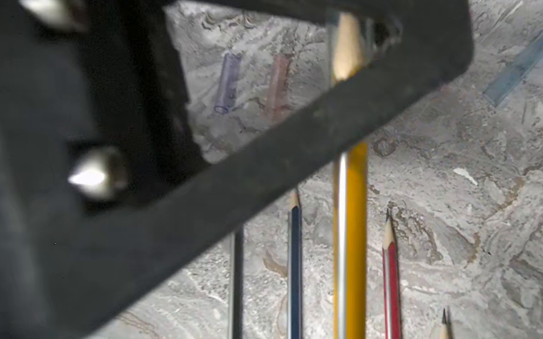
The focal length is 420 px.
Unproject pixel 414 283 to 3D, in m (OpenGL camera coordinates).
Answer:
(0.071, -0.053, -0.193)

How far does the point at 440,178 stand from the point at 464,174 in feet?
0.042

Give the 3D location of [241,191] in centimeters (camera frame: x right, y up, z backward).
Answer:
(-0.4, -0.3, -6.8)

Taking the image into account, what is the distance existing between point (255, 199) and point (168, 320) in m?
0.248

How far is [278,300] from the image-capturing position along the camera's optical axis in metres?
0.242

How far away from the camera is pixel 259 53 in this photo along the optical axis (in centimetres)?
33.5

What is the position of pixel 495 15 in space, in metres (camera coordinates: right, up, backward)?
(0.126, 0.082, -0.215)

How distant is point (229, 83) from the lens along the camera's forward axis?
34.4 centimetres

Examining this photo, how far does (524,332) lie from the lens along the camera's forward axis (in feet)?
0.506

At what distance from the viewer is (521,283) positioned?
0.161m

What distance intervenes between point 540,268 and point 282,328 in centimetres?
13.9

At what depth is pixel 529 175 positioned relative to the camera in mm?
174

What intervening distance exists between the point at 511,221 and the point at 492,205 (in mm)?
12

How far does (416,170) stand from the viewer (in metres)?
0.213

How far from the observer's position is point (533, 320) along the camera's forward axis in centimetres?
15.3

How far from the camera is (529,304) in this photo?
156 mm
